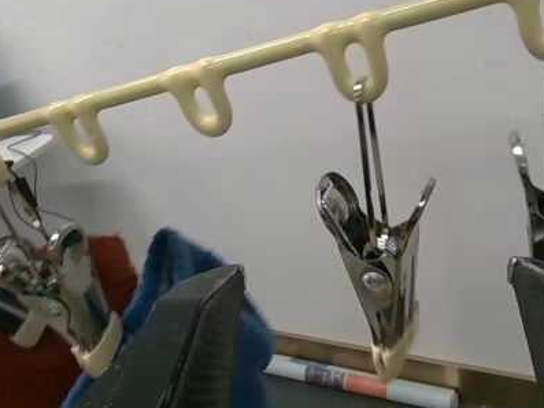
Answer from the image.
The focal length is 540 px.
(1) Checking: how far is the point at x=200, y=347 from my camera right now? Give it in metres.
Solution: 0.076
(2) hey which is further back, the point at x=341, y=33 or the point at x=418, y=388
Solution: point at x=418, y=388
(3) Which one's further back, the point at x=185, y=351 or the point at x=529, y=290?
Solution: point at x=529, y=290
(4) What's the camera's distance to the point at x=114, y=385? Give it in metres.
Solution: 0.069
